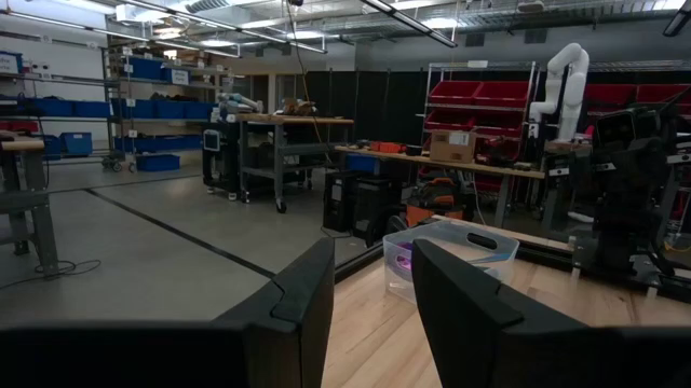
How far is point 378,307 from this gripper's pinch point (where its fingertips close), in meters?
0.407

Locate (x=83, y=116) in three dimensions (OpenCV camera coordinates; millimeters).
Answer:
(-3423, -1042, 4478)

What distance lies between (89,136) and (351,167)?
363.6 centimetres

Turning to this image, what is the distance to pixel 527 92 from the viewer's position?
11.523ft

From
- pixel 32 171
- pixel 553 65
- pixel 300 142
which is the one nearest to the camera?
pixel 32 171

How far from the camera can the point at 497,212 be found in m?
2.997

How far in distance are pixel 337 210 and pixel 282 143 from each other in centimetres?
97.9

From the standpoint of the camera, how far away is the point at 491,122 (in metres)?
3.797

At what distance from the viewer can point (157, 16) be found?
5323 mm

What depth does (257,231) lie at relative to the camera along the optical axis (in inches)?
125.26

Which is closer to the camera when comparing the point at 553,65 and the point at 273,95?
the point at 553,65

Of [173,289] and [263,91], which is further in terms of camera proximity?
[263,91]

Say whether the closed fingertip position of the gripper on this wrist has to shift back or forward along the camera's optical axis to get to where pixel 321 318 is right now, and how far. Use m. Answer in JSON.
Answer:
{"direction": "back", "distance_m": 0.032}

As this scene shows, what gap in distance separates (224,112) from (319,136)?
1115 mm

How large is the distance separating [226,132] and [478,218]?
2.873 m

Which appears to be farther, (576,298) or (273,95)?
(273,95)

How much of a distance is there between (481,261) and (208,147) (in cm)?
414.7

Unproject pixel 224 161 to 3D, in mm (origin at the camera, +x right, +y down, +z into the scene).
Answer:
(-1464, -427, 4124)

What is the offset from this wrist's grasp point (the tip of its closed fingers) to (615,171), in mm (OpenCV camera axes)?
(365, -54, 374)

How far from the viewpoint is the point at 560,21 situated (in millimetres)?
3940

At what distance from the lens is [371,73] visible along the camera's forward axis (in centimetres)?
493.4

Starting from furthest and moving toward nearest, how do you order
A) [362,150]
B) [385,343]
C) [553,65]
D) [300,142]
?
[300,142]
[362,150]
[553,65]
[385,343]

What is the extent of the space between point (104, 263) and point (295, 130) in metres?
2.350

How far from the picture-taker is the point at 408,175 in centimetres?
342.1

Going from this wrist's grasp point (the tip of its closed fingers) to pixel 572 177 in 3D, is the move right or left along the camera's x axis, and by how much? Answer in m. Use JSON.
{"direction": "right", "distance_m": 0.324}

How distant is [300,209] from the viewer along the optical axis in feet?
13.001

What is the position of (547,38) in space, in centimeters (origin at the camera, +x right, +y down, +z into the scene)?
(241.9, -192.5, 418.1)
